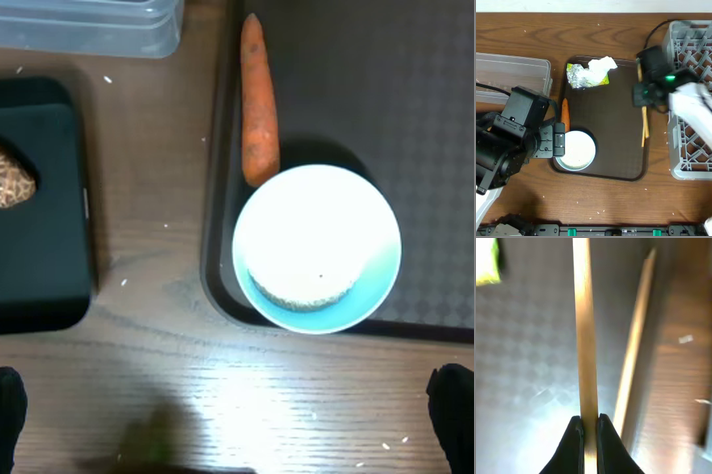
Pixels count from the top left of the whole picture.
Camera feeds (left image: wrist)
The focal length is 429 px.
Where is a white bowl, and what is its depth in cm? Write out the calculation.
Pixel: (316, 247)
Endpoints: (232, 249), (402, 249)
Size in pixels = 402 − 232 = 170 px
Physical size ≈ 12.1 cm
Depth = focal length × physical size ÷ size in pixels = 429 × 12.1 ÷ 170 = 30.5 cm
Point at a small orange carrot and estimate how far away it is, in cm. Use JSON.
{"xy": [257, 97], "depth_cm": 32.5}
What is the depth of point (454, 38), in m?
0.347
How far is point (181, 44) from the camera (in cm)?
34.8
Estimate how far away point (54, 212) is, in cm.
34.7
